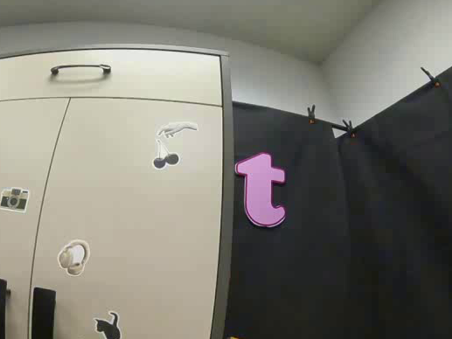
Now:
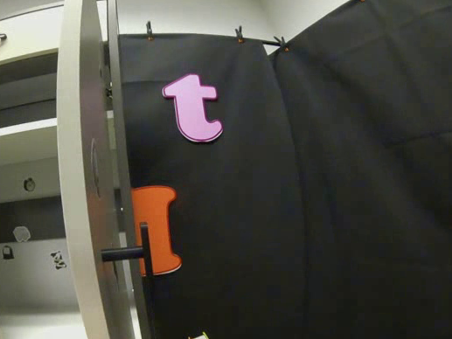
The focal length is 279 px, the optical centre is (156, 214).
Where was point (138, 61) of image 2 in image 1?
hidden
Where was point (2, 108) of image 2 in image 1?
hidden
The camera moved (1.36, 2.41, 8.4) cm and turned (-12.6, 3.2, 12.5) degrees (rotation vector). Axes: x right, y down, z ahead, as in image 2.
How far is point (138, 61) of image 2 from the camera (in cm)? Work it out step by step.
Match in image 1: hidden, so can't triangulate
Depth by eye ≈ 74.6 cm
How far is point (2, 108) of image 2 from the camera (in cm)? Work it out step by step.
Match in image 1: hidden, so can't triangulate
Depth by eye ≈ 53.0 cm
